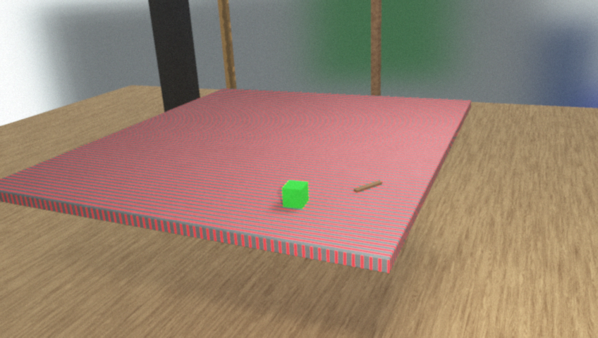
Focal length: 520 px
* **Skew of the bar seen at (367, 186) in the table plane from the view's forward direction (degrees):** 57
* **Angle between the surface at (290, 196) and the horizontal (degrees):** 90
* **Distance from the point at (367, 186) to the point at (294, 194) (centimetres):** 18.4
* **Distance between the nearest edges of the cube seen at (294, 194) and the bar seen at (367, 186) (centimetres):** 10.9
